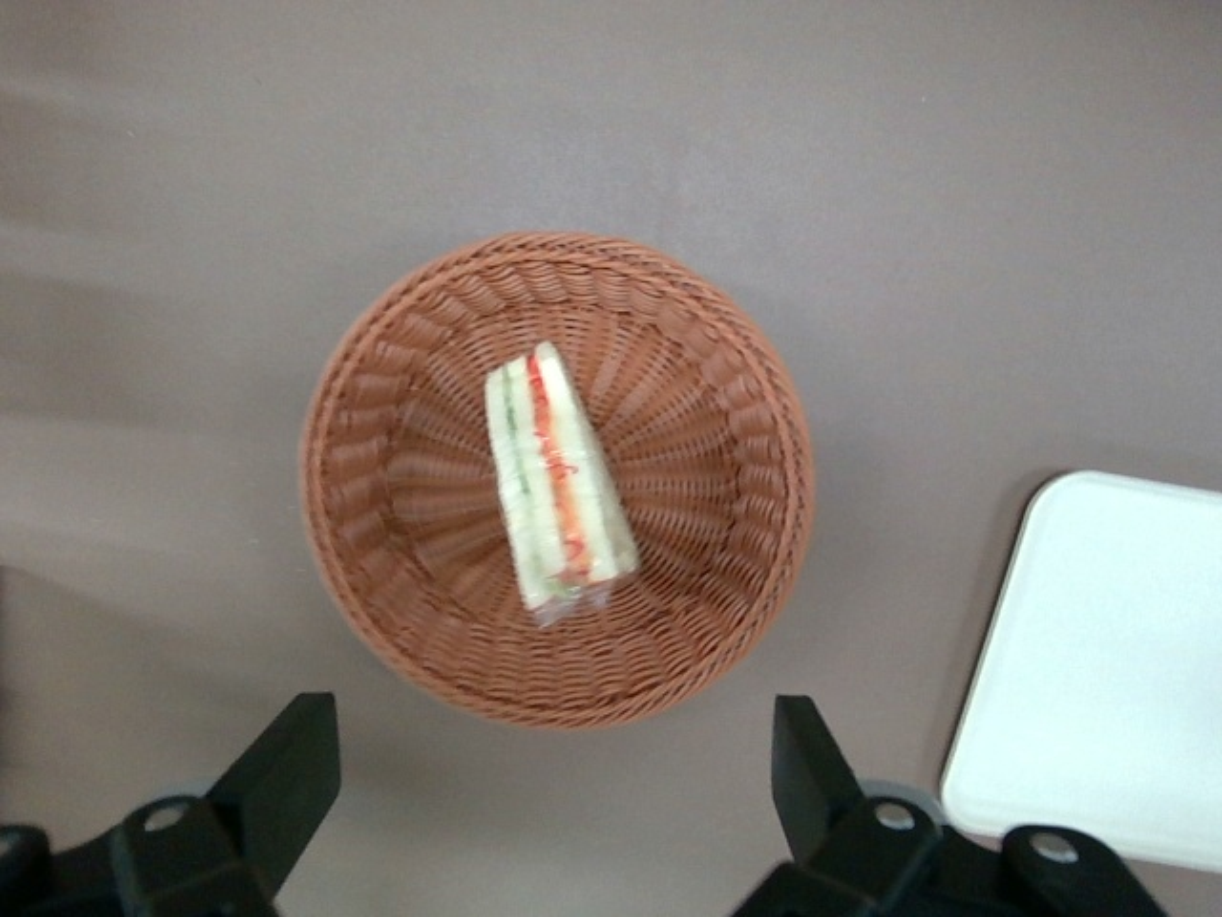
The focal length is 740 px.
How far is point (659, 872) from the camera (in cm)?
54.3
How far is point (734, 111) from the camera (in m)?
0.426
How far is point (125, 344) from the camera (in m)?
0.461
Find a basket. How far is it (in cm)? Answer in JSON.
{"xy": [384, 554], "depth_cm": 46.2}
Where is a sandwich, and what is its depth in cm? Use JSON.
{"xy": [554, 488], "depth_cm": 37.6}
